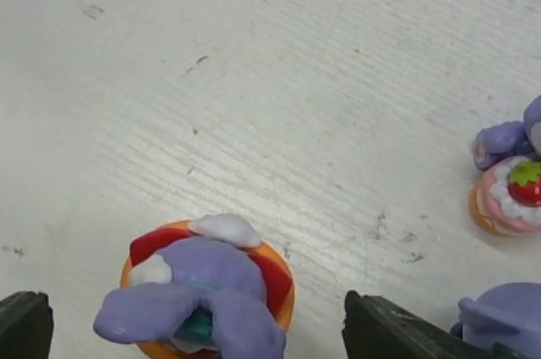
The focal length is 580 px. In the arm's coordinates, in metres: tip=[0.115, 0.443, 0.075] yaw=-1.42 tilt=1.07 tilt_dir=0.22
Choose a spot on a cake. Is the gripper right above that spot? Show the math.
Cake: at (529, 194)
Where the gripper would land: (189, 284)
Offset right in the picture ≈ 0.103 m
Offset up in the picture ≈ 0.031 m
Picture right, in the arm's axes = (cos(yaw), sin(yaw)) = (cos(-1.42), sin(-1.42)) = (0.150, -0.989)
Picture up, in the arm's axes = (-sin(yaw), cos(yaw)) = (0.989, 0.150)
Move = offset right * picture right + offset up * picture up = 0.103 * (0.150, -0.989) + 0.031 * (0.989, 0.150) = (0.046, -0.097) m
Goal = tip + move = (0.115, 0.443) + (0.046, -0.097) = (0.161, 0.346) m
Length of the move = sqrt(0.046^2 + (-0.097)^2) = 0.107 m
Lined up (within 0.02 m)? 0.107 >= 0.02, so no
